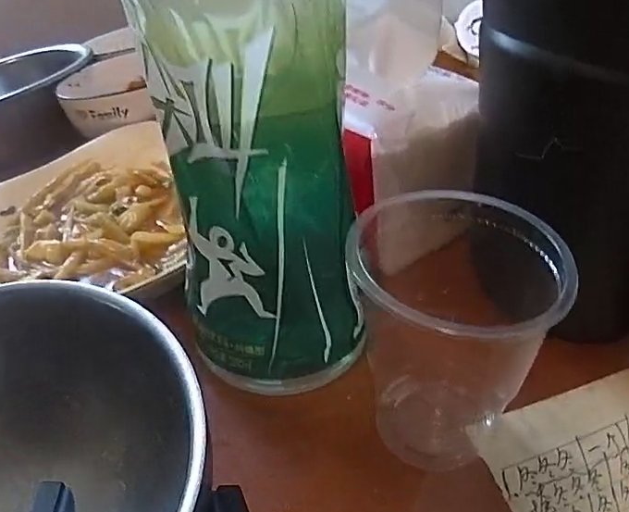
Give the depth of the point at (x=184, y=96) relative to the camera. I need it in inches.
Around 5.9 in.
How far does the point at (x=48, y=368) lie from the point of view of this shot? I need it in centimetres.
I'd say 15.0 cm.
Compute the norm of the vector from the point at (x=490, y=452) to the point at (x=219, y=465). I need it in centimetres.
Best guess: 9.7 cm.
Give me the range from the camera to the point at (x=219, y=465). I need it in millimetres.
Depth: 186 mm.
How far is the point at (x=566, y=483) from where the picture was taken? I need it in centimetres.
About 17.7 cm from the camera.
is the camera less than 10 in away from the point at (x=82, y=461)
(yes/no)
Yes
